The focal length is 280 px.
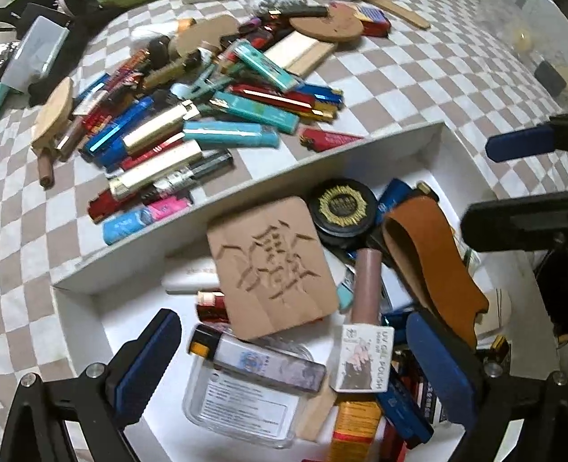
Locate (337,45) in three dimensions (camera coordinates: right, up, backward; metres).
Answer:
(0.066, 0.234, -0.288)

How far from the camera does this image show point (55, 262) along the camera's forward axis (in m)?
0.174

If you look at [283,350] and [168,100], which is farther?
[168,100]

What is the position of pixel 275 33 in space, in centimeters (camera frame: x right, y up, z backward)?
(-1.1, 23.0, -26.4)

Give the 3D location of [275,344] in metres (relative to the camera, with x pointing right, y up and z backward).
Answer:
(-0.006, -0.069, -0.158)

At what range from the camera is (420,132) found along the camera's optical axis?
18.8 centimetres

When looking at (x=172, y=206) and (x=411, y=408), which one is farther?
(x=172, y=206)

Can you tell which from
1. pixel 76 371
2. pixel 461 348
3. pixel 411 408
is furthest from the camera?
pixel 411 408

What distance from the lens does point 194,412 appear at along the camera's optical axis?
145 mm

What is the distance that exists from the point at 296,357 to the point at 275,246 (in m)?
0.065

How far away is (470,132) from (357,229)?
22.0 cm

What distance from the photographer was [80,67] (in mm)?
268

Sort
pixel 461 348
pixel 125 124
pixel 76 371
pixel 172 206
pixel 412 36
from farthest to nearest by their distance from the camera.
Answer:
1. pixel 412 36
2. pixel 125 124
3. pixel 172 206
4. pixel 76 371
5. pixel 461 348

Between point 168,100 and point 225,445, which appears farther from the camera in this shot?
point 168,100

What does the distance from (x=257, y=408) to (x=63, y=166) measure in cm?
28.3

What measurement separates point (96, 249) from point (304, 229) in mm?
165

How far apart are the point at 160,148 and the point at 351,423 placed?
10.01 inches

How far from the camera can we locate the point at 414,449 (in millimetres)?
144

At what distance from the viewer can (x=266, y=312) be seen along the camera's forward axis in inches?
5.79

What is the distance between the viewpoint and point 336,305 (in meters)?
0.150

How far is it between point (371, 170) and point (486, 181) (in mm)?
97

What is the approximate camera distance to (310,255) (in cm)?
15.9

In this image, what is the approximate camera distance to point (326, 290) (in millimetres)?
152
